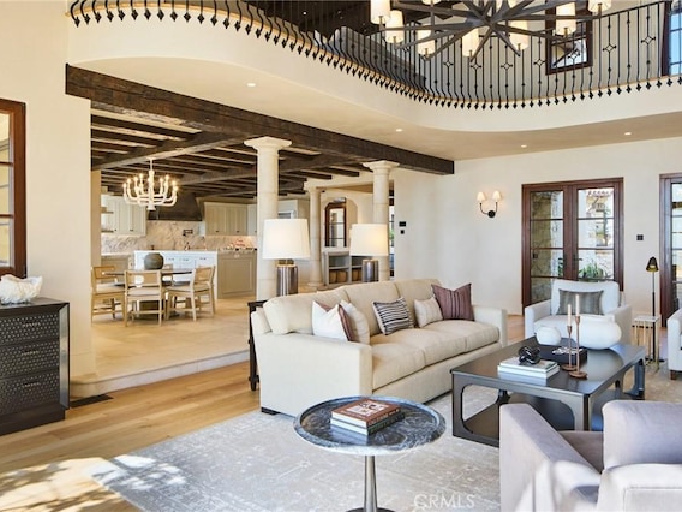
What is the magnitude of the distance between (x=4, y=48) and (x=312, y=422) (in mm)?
3664

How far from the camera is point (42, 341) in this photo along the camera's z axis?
3523 mm

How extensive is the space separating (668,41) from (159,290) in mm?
7903

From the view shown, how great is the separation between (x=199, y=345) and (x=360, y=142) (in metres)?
3.53

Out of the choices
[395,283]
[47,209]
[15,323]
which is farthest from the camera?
[395,283]

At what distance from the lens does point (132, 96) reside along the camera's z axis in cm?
457

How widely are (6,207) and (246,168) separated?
567 centimetres

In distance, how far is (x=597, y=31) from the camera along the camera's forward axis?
767cm

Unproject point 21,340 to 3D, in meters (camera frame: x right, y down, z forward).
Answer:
(-2.16, 0.57, 3.42)

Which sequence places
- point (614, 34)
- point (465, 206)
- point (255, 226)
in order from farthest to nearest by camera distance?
point (255, 226), point (465, 206), point (614, 34)

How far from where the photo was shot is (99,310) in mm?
7752

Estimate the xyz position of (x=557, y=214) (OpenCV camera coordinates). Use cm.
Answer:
(355, -68, 836)

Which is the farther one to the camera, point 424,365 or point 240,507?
point 424,365

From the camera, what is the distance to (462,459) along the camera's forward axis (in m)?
2.95

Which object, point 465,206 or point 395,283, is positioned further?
point 465,206

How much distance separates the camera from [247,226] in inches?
616

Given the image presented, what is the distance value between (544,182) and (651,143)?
1.57m

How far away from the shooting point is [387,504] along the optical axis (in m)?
2.45

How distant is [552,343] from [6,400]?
393cm

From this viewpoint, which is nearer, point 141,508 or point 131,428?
point 141,508

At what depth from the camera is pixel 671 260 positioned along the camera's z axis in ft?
24.2

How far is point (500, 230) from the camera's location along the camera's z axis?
8857 mm

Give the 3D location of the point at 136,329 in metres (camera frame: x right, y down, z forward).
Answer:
(-2.73, 0.98, 6.76)
